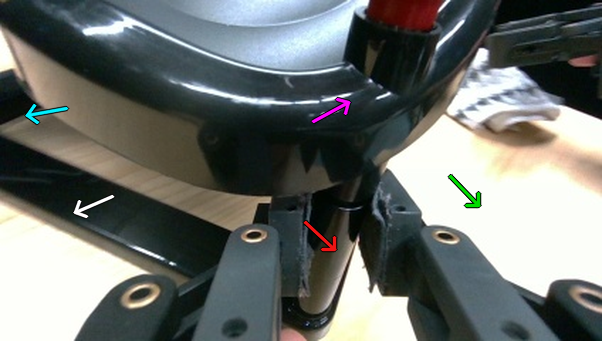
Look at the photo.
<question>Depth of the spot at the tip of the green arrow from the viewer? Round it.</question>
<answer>In this image, the depth of the spot at the tip of the green arrow is roughly 20 cm.</answer>
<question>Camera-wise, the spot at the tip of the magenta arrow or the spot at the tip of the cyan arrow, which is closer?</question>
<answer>Measured from the camera, the closer of the spot at the tip of the magenta arrow and the spot at the tip of the cyan arrow is the spot at the tip of the magenta arrow.</answer>
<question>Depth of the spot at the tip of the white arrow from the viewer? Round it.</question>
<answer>The distance from the camera to the spot at the tip of the white arrow is 15 cm.</answer>
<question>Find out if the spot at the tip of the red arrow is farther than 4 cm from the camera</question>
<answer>Yes</answer>
